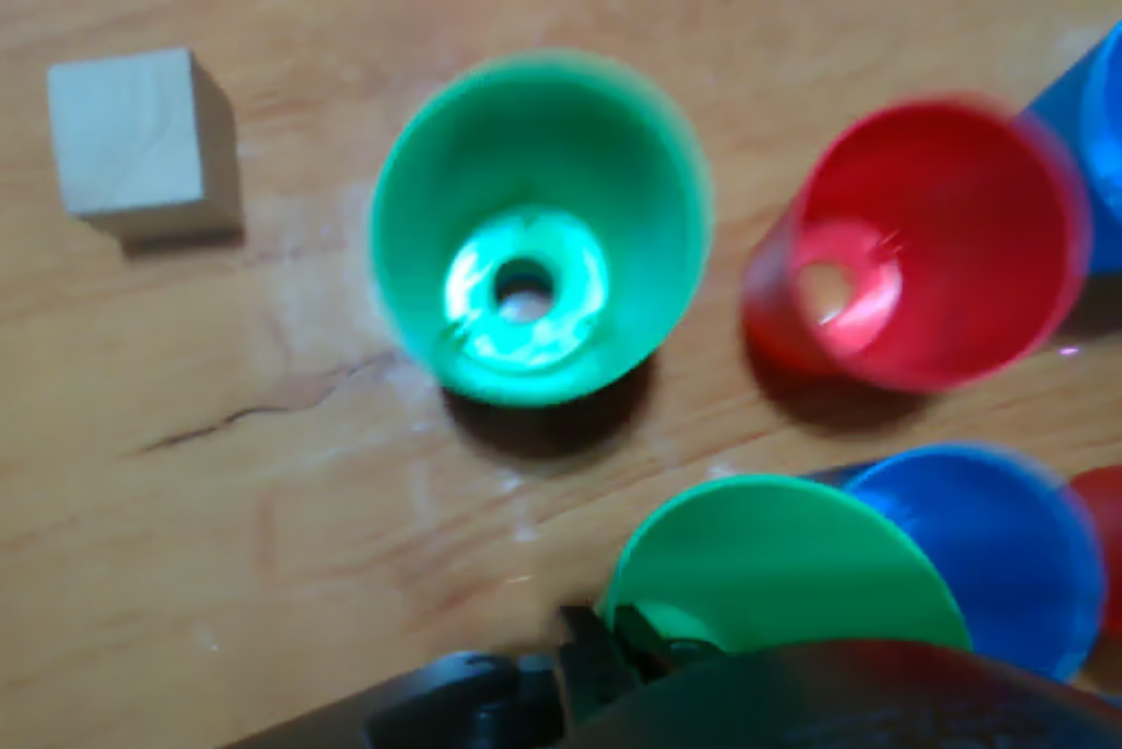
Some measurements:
Is the red cup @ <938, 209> closest to the left or right edge of the photo?
Answer: Right
Which of the small wooden cube @ <139, 106> or the red cup would a right-to-left scan of the image pass over second?
Answer: The small wooden cube
Tapping the small wooden cube @ <139, 106> on its right edge sends it which way, toward the centre or away from the centre of the image?
Answer: Away from the centre
